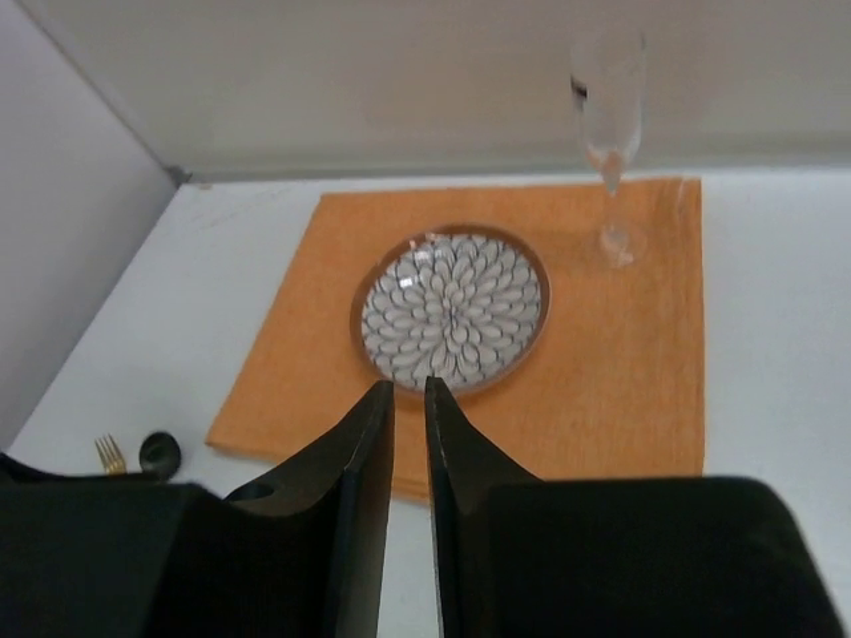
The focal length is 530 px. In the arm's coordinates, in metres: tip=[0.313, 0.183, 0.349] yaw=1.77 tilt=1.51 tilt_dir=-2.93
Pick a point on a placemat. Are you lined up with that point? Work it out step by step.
Placemat: at (604, 402)
Where the gripper would land if it went straight down: (538, 582)
Offset right in the image ~ 0.074 m
Offset up in the image ~ 0.136 m
Image right, in the arm's axes = (cos(yaw), sin(yaw)) = (cos(1.77), sin(1.77)) = (-0.198, 0.980)
Image up, in the arm's axes = (-sin(yaw), cos(yaw)) = (-0.980, -0.198)
Move = offset right * image right + offset up * image up = 0.074 * (-0.198, 0.980) + 0.136 * (-0.980, -0.198) = (-0.148, 0.046) m
Goal = tip + move = (0.313, 0.183) + (-0.148, 0.046) = (0.165, 0.229) m
Distance to move = sqrt((-0.148)**2 + 0.046**2) = 0.155 m
Lined up (within 0.02 m)? 0.155 >= 0.02, so no
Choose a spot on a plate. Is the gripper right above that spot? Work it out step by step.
Plate: at (454, 306)
Where the gripper would land if it went straight down: (538, 582)
Offset right in the image ~ -0.051 m
Offset up in the image ~ 0.262 m
Image right, in the arm's axes = (cos(yaw), sin(yaw)) = (cos(1.77), sin(1.77)) = (-0.198, 0.980)
Image up, in the arm's axes = (-sin(yaw), cos(yaw)) = (-0.980, -0.198)
Move = offset right * image right + offset up * image up = -0.051 * (-0.198, 0.980) + 0.262 * (-0.980, -0.198) = (-0.247, -0.102) m
Goal = tip + move = (0.313, 0.183) + (-0.247, -0.102) = (0.066, 0.081) m
Distance to move = sqrt((-0.247)**2 + (-0.102)**2) = 0.267 m
Lined up (within 0.02 m)? 0.267 >= 0.02, so no
